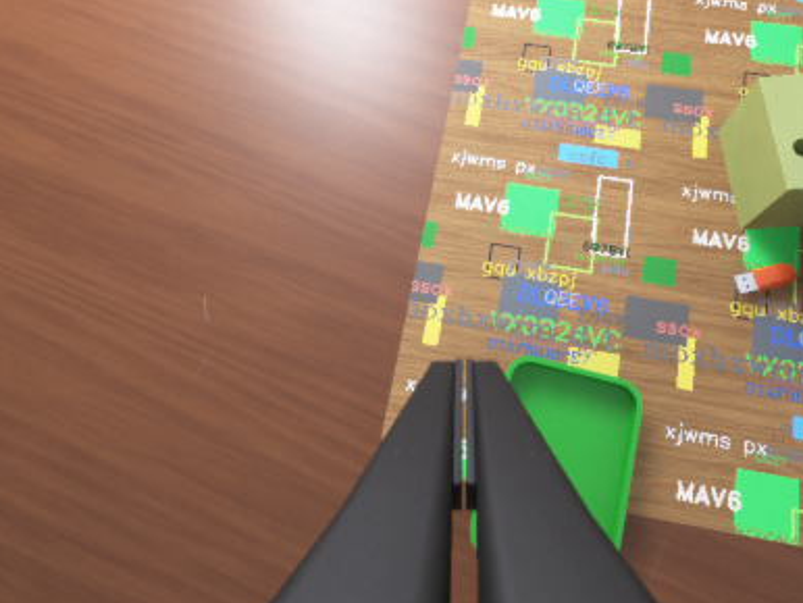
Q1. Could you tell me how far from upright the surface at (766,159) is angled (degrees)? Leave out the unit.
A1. 0

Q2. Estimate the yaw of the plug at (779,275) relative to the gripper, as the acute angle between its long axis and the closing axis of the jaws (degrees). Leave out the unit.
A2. 14

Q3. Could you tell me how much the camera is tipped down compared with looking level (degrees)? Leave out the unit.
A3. 75

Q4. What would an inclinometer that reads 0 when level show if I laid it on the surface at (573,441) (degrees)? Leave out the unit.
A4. 0

